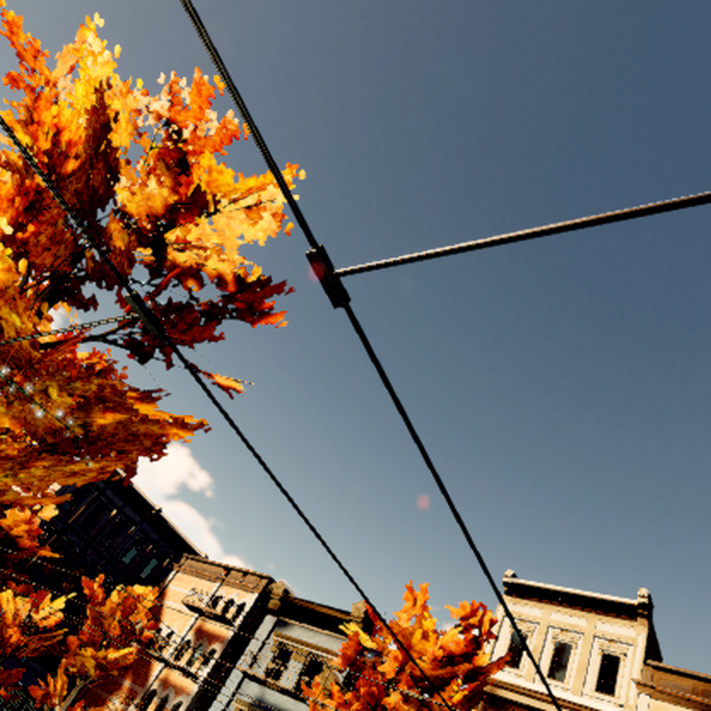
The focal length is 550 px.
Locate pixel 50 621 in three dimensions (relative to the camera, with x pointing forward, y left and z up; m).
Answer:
(21.61, 12.23, -10.76)

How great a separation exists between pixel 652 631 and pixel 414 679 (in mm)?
9205

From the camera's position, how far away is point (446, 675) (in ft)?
49.9

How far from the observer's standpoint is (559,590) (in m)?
19.6

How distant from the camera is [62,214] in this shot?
19.7ft

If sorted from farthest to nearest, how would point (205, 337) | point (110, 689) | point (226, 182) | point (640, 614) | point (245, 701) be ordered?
point (110, 689), point (245, 701), point (640, 614), point (226, 182), point (205, 337)

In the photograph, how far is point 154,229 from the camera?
741 cm

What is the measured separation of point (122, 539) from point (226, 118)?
31204mm

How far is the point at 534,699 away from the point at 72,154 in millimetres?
19658

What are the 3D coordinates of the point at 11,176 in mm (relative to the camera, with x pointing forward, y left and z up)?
(7515, 4439, 2260)

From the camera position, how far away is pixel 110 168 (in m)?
6.05

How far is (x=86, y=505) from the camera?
1216 inches

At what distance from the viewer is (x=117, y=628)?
71.6 ft

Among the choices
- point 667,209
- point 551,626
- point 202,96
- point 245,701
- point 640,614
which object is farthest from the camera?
point 245,701

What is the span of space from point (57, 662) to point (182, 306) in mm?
30260

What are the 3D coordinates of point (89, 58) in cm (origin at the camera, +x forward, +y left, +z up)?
(655, 294, 326)

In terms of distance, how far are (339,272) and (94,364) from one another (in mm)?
8406

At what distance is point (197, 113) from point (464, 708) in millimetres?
15461

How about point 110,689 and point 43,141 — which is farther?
point 110,689

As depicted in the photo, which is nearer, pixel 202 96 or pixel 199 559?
pixel 202 96

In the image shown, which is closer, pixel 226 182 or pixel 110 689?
pixel 226 182

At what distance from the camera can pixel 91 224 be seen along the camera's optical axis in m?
6.24

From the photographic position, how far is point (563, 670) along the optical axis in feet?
57.9
